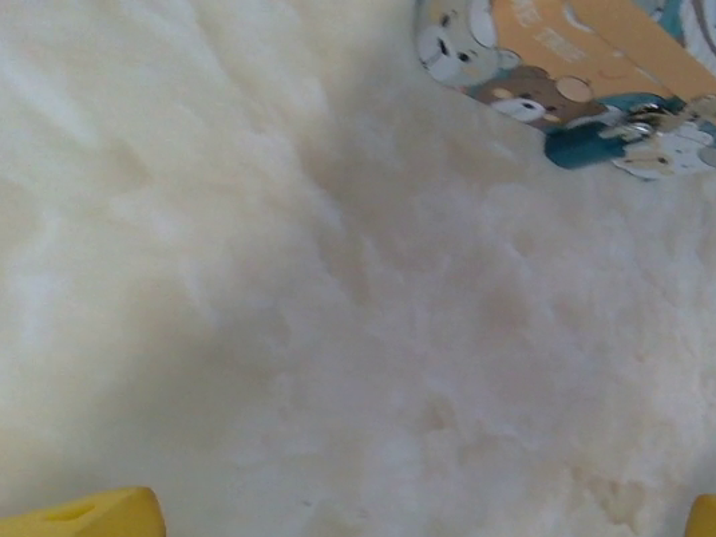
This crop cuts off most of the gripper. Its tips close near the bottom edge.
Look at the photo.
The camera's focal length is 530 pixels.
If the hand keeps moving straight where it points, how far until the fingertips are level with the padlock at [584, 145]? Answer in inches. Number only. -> 6.1
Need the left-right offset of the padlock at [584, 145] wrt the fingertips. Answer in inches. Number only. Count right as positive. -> 2.6
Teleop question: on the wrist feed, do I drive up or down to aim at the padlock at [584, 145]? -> up
